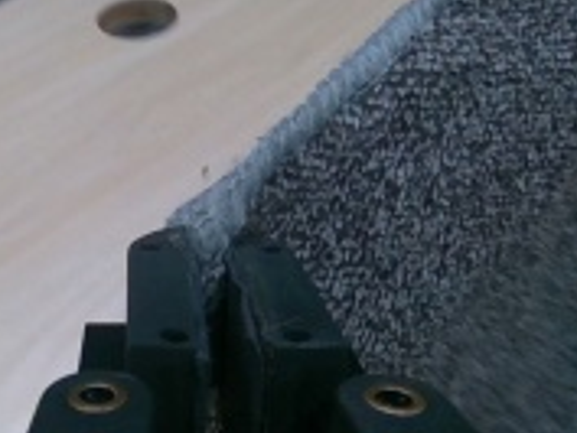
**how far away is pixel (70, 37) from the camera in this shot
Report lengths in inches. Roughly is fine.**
Maybe 16 inches.

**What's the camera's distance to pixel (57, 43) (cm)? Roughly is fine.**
Depth: 41 centimeters.

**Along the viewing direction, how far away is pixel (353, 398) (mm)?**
I'd say 72 millimeters.

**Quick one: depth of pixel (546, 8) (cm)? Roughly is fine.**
The camera is 14 centimeters from pixel (546, 8).

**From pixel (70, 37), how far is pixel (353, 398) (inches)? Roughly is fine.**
It's about 15 inches.

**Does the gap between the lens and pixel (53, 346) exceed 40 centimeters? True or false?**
False

